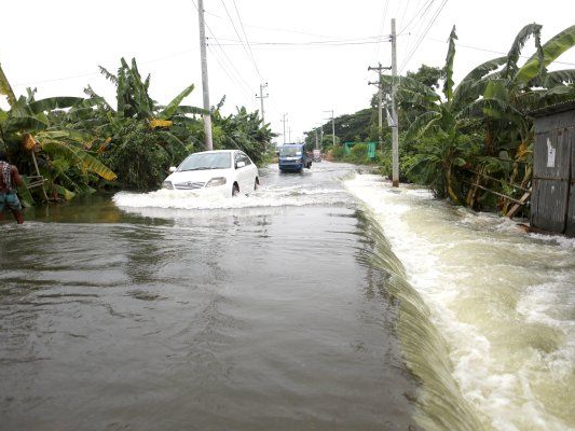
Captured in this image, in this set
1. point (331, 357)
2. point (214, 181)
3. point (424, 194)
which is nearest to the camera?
point (331, 357)

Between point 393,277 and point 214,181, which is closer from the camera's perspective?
point 393,277

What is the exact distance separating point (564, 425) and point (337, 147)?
65740 millimetres

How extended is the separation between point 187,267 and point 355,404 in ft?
11.1

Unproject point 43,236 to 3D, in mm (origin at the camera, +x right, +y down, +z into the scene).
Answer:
(-4243, 366, 7831)

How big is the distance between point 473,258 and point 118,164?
46.0 ft

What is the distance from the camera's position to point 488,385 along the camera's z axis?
3.63m

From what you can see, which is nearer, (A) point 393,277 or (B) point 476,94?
(A) point 393,277

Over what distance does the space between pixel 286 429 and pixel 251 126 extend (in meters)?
38.0

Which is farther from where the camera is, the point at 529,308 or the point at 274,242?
the point at 274,242

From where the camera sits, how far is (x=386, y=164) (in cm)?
2576

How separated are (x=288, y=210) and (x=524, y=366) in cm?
732

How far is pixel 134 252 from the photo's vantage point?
6425 mm

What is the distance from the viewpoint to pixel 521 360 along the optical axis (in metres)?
4.07

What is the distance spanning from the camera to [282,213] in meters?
10.3

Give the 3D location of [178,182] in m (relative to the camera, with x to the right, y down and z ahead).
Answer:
(-2.96, -0.89, 12.26)

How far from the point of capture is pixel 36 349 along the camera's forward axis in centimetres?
323

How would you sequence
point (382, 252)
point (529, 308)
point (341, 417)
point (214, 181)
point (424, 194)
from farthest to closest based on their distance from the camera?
point (424, 194) → point (214, 181) → point (382, 252) → point (529, 308) → point (341, 417)

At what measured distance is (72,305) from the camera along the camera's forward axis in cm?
415

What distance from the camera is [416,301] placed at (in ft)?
16.8

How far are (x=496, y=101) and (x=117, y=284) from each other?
33.5 feet

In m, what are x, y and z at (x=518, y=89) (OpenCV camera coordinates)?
(6.35, -3.46, 12.55)

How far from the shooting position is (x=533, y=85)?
494 inches
